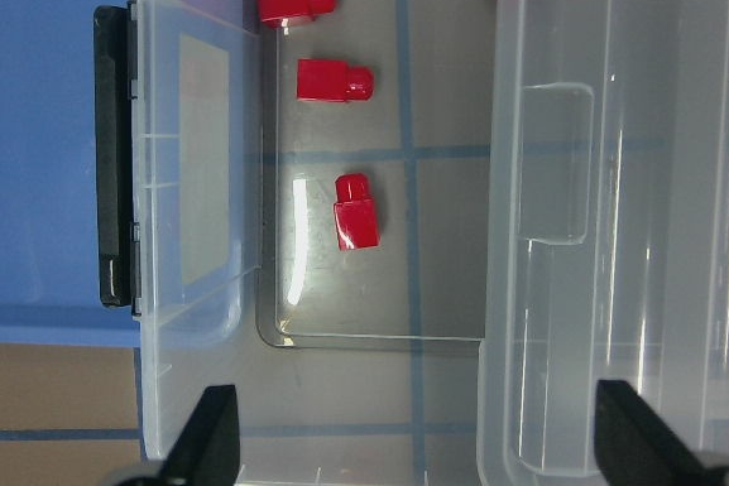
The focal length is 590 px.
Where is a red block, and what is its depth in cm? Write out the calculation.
Location: (335, 80)
Opposite edges: (297, 80), (374, 80)
Apparent size = 374 - 297 = 77 px
Actual size ≈ 5.8 cm
Depth = focal length * actual size / apparent size = 590 * 5.8 / 77 = 44.4 cm
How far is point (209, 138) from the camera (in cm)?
38.2
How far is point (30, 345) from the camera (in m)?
0.511
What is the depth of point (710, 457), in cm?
11.1
